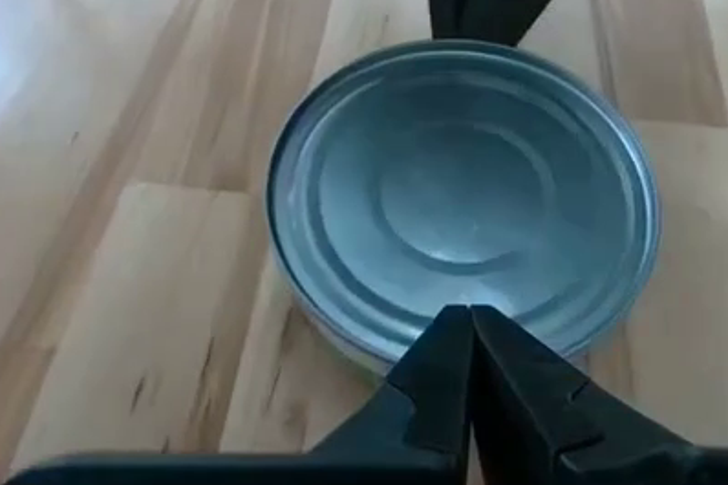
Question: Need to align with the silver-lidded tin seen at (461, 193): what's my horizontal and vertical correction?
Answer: left 0.00 meters, then up 0.02 meters

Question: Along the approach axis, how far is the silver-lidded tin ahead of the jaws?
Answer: 0.03 meters

